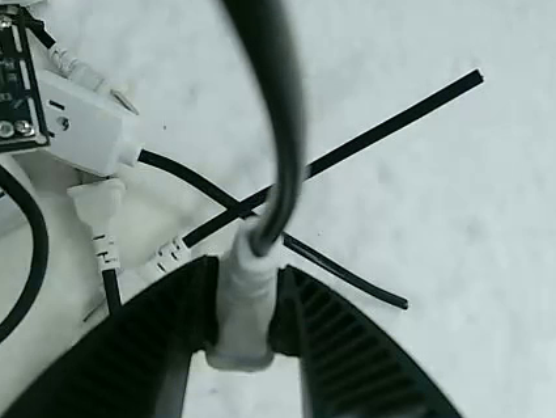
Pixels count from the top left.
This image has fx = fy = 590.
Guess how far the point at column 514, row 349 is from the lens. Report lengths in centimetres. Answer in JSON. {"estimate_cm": 25.5}
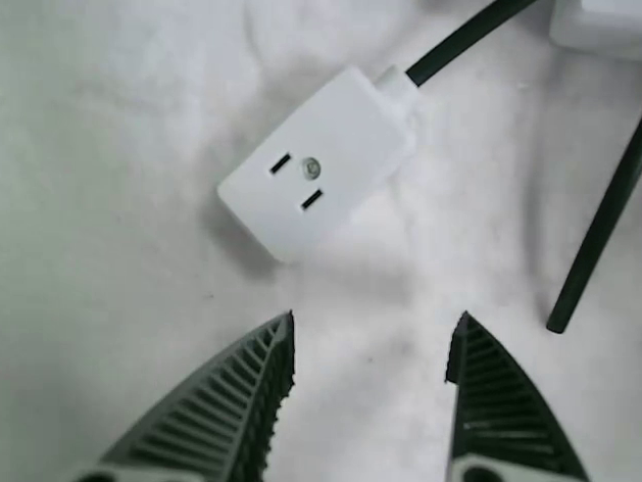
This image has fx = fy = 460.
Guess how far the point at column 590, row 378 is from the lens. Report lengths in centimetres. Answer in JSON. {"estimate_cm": 12.8}
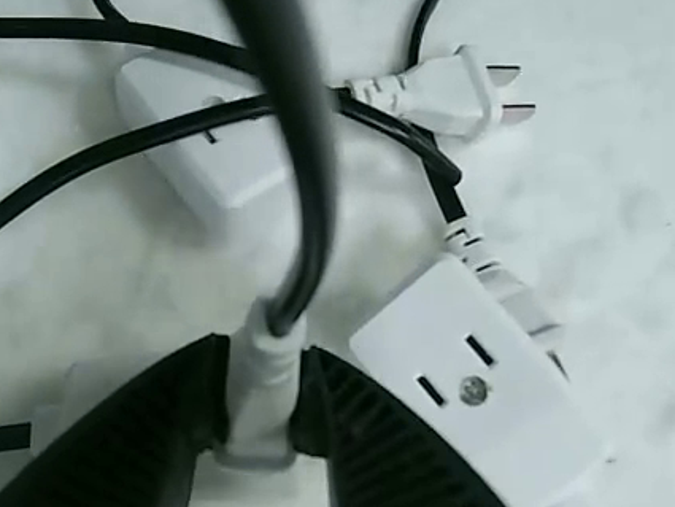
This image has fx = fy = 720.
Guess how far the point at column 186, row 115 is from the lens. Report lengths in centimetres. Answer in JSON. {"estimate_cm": 16.2}
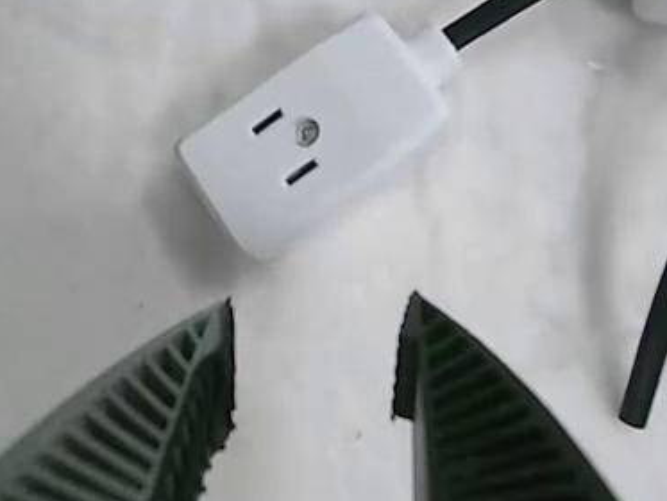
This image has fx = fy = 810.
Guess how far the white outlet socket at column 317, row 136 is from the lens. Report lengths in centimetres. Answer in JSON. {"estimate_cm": 13.6}
